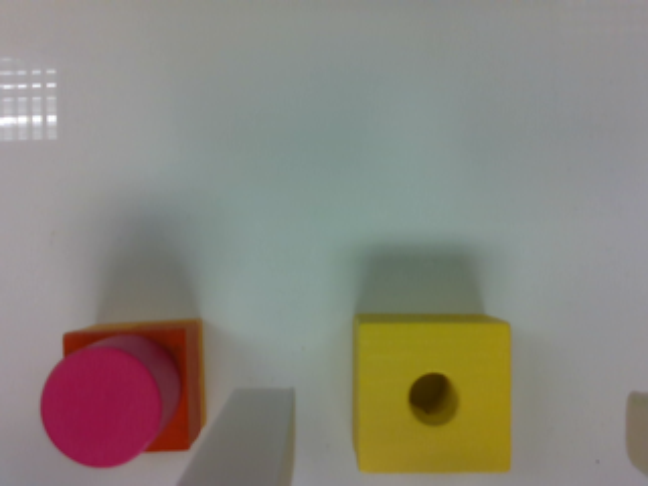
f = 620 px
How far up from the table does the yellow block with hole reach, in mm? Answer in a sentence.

I'd say 30 millimetres.

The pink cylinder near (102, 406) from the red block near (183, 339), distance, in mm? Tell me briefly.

Somewhere around 35 millimetres.

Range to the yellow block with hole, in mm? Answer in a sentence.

It's about 225 millimetres away.

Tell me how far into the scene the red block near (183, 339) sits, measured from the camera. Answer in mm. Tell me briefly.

Close to 207 millimetres.

